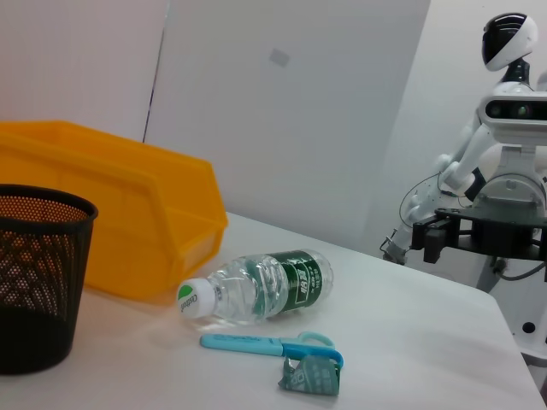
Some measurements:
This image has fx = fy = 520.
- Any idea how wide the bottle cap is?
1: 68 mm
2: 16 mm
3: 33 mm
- 3
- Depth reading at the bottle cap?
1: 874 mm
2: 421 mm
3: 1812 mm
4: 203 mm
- 2
